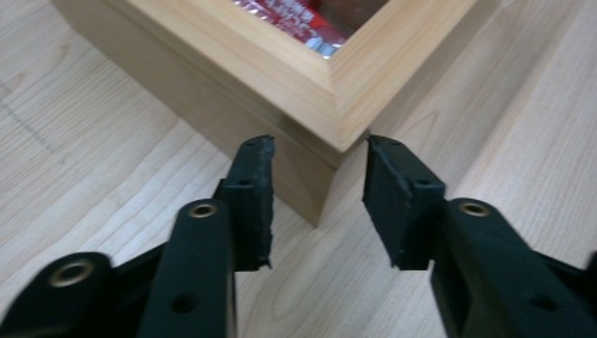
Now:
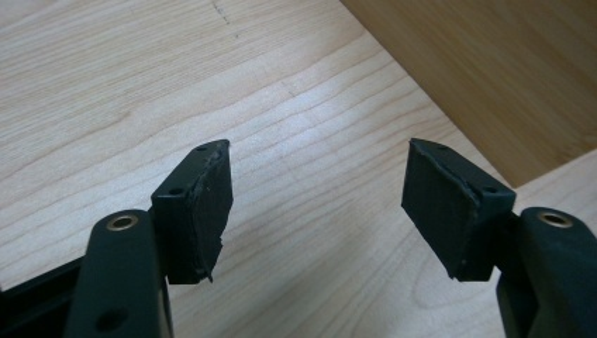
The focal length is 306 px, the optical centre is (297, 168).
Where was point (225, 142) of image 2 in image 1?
on the gripper
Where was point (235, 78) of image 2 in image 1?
[67, 205]
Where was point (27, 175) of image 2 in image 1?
out of view
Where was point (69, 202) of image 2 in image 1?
out of view
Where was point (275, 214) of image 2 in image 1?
hidden
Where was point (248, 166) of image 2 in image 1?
hidden
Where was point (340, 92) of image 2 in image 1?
[161, 188]
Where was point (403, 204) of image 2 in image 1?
on the gripper
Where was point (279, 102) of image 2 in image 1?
[109, 216]
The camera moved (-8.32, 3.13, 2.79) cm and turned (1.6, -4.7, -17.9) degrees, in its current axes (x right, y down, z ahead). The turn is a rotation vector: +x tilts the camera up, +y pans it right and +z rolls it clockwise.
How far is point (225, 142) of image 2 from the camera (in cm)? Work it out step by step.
Match in image 1: it moves with the camera, so can't triangulate
Estimated depth ≈ 9.8 cm
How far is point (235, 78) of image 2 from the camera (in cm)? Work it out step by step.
Match in image 1: (67, 205)
Lens distortion: small
With the camera's turn undone = (67, 205) rotated by (-1.6, 4.7, 17.9) degrees = (102, 146)
Shift in x = 102 - 235 = -133 px
Pixels from centre = 102 - 297 = -195 px
Depth = (focal length × move right - pixels from centre × move ahead) / shift = (306 × (-8.32) - (-195) × 2.79) / (-133) = (-2545.92 - (-544.05)) / (-133) = -2001.87 / (-133) = 15.1 cm
